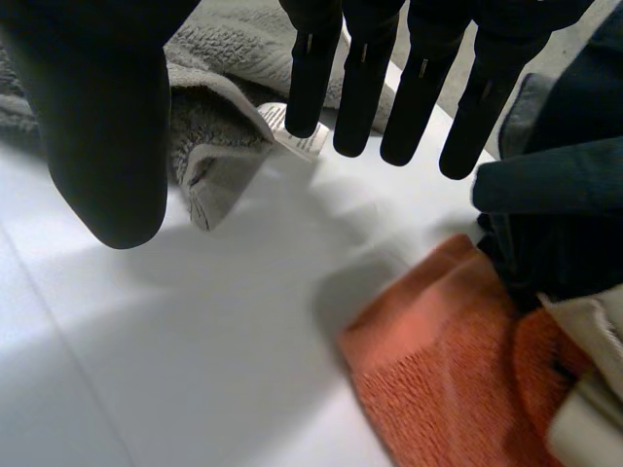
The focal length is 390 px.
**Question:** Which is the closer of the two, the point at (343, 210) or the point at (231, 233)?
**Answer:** The point at (231, 233).

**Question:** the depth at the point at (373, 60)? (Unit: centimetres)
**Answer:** 13.6 centimeters.

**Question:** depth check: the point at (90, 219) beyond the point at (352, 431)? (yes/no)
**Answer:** No.

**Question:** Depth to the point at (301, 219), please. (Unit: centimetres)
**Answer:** 18.0 centimeters.

